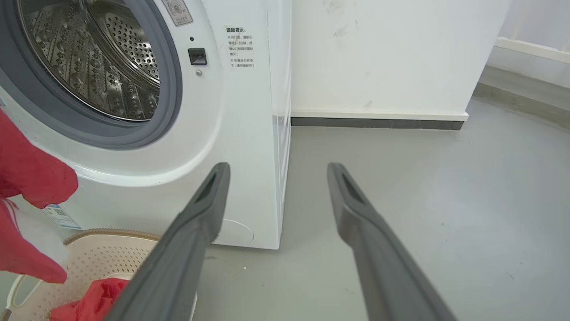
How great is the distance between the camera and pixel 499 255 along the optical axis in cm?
61.5

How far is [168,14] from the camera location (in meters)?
0.293

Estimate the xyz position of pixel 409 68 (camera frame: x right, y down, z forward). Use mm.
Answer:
(433, -323, 868)

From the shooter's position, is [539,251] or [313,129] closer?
[539,251]

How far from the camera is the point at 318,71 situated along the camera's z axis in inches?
35.87

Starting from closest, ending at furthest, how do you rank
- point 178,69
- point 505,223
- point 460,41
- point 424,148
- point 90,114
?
point 178,69 → point 90,114 → point 505,223 → point 460,41 → point 424,148

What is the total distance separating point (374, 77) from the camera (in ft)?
2.953

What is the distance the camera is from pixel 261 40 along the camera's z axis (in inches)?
11.38

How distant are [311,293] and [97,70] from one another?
0.798 meters

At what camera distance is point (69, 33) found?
570 millimetres

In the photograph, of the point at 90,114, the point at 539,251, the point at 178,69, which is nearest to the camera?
the point at 178,69

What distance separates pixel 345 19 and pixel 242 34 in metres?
0.641

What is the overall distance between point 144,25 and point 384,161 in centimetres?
80.9

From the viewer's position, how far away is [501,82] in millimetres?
1243

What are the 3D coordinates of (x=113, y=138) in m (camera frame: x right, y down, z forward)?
(-0.315, -0.040, 0.436)

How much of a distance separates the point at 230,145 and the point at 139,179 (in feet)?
0.769

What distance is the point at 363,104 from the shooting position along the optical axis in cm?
97.3

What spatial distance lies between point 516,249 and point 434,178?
0.906 feet

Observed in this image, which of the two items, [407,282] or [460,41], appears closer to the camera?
[407,282]

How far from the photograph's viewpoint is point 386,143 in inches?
38.07

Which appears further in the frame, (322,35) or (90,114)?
(322,35)

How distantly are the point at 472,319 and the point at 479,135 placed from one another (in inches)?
29.73

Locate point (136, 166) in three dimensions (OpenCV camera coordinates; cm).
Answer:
(-29.5, 1.2, 47.6)
